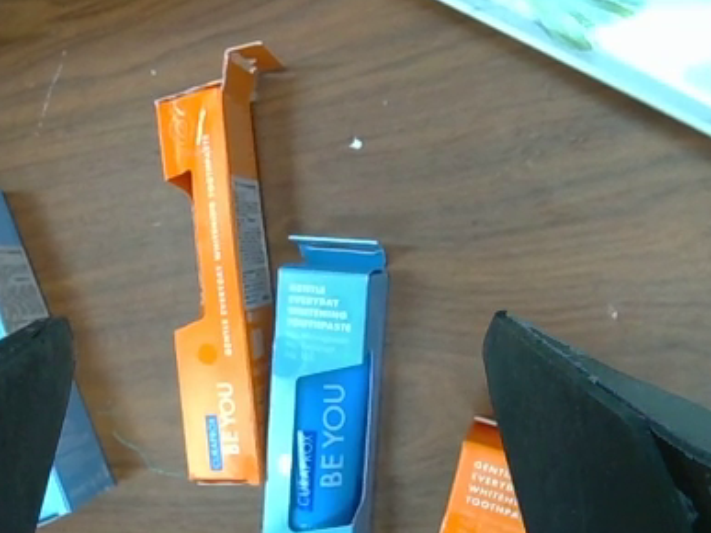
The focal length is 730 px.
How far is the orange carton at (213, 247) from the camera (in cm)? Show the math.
Real size ~ 15.9 cm
Endpoints: (207, 481), (218, 82)
Size in the image = sqrt((218 - 207)**2 + (481 - 82)**2) = 399 px
Depth = focal length * real size / size in the image = 730 * 15.9 / 399 = 29.1 cm
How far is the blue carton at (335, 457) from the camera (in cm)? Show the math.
Real size ~ 4.2 cm
Endpoints: (269, 452), (374, 460)
Size in the image = sqrt((374 - 269)**2 + (460 - 452)**2) = 105 px
Depth = focal length * real size / size in the image = 730 * 4.2 / 105 = 29.2 cm
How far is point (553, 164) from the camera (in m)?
0.280
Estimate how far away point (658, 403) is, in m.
0.095
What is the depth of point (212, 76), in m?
0.329
